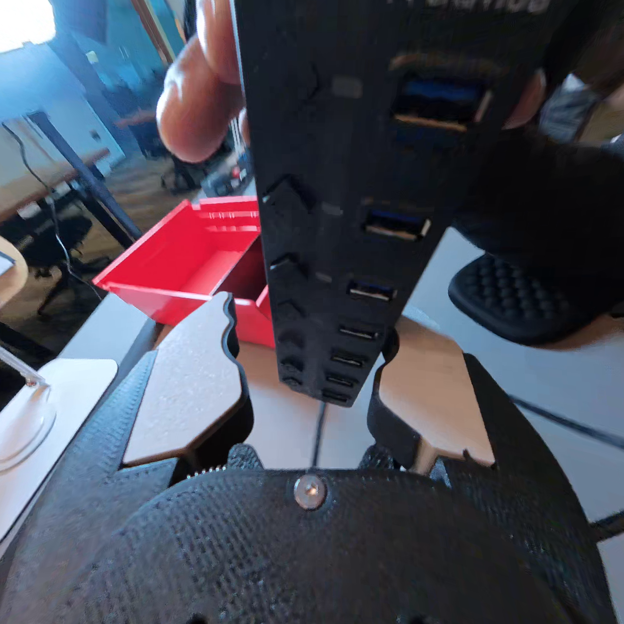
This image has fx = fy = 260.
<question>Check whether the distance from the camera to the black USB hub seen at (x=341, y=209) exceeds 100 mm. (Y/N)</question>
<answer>N</answer>
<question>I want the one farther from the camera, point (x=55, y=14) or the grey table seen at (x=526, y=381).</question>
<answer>point (x=55, y=14)</answer>
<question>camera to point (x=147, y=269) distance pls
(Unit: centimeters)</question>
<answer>43</answer>
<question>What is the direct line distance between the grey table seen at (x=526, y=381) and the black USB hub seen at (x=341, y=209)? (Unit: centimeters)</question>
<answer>28</answer>
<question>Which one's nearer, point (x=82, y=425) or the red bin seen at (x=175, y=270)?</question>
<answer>point (x=82, y=425)</answer>
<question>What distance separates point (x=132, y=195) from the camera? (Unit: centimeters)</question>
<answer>349</answer>
